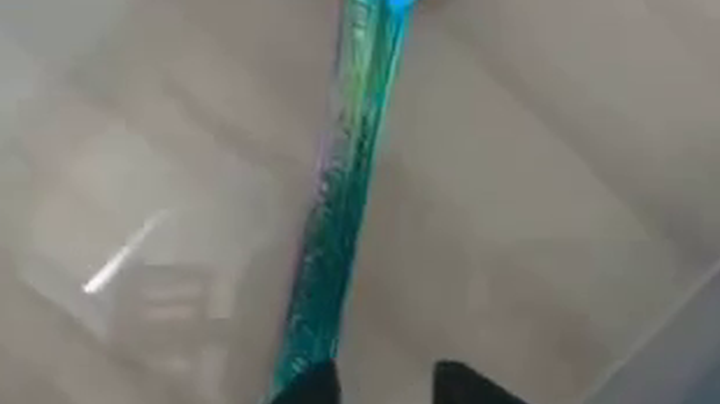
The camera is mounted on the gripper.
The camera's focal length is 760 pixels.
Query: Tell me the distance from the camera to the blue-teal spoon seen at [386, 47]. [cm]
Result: Its depth is about 13.4 cm.
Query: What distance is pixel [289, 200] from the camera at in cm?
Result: It's 14.5 cm away.
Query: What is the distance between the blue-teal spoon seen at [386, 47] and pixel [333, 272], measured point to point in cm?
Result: Looks like 4.2 cm.
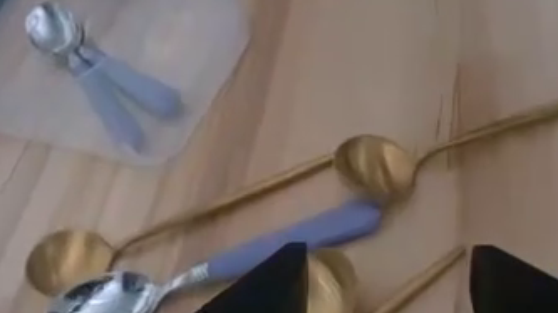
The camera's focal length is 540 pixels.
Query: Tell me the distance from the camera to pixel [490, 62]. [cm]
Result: Its depth is about 28.9 cm.
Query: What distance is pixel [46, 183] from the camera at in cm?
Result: It's 35.1 cm away.
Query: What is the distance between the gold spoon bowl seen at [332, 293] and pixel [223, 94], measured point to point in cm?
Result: Looks like 16.3 cm.
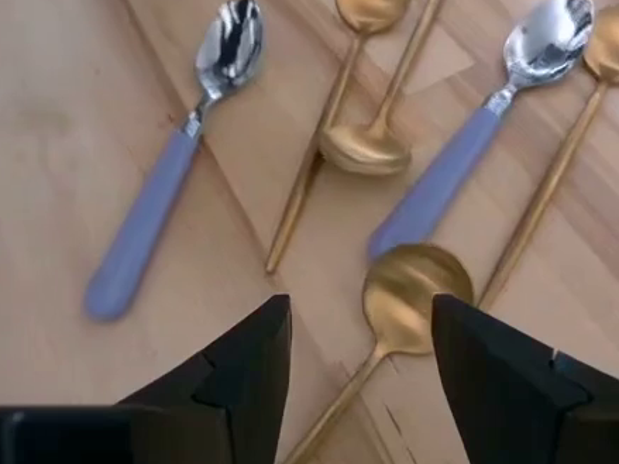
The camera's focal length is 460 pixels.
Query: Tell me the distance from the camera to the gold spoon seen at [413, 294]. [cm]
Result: Its depth is about 15.5 cm.
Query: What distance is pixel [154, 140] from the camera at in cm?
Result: It's 21.5 cm away.
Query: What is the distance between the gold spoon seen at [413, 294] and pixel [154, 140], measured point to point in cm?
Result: Looks like 13.9 cm.
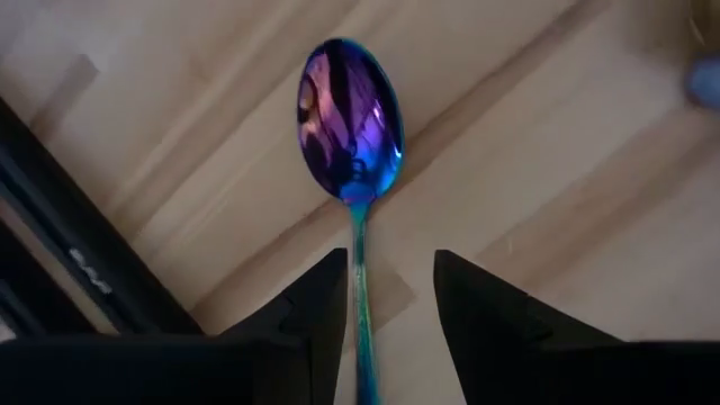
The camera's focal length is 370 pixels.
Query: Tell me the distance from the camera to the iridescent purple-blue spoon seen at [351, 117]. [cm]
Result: Its depth is about 13.8 cm.
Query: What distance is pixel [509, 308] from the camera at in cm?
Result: It's 6.9 cm away.
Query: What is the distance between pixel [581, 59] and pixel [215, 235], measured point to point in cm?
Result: Looks like 17.6 cm.
